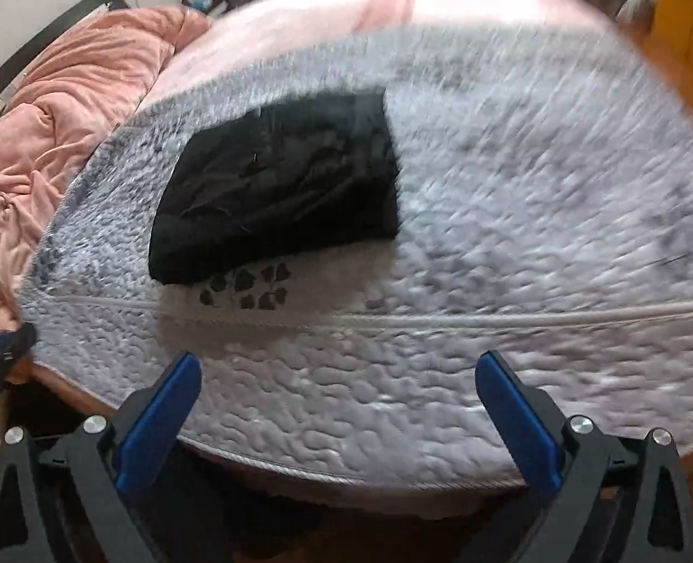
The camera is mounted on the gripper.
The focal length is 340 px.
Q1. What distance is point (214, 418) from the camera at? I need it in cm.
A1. 33.4 centimeters

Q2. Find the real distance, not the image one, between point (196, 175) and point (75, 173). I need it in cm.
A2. 54.5 centimeters

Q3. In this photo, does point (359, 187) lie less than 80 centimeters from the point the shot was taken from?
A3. yes

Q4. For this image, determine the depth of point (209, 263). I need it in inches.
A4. 14.4 inches

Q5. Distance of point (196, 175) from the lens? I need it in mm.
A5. 385 millimeters

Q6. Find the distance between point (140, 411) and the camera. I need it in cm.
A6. 7.3 centimeters

